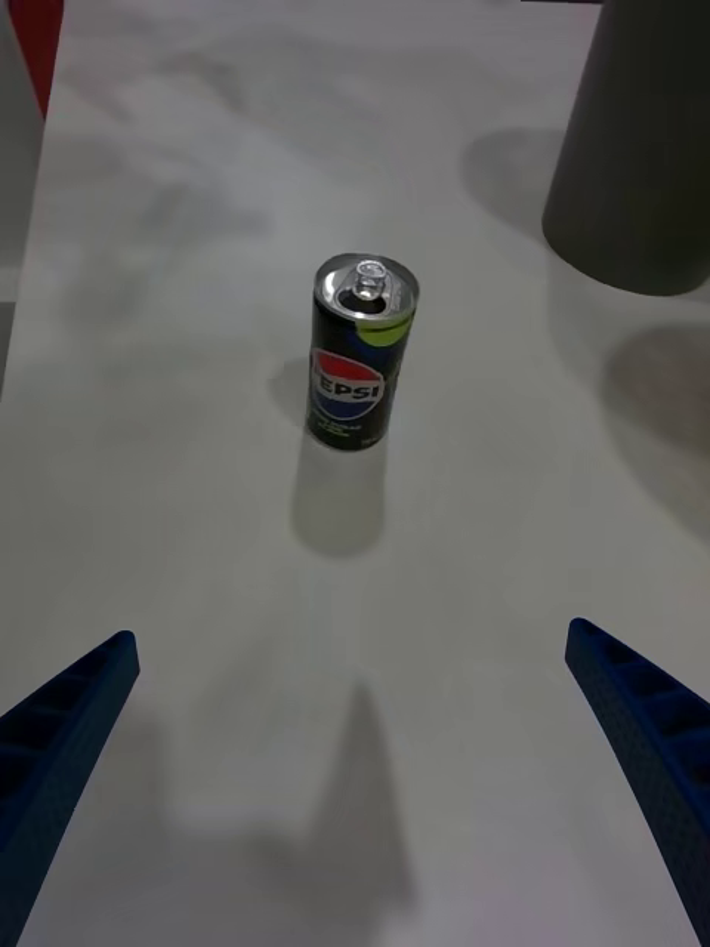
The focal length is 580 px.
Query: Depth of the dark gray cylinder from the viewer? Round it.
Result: around 17 inches
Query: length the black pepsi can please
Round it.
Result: around 4 inches
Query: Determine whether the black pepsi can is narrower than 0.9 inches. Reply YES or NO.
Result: NO
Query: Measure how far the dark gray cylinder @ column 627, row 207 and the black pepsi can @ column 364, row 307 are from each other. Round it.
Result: around 11 inches
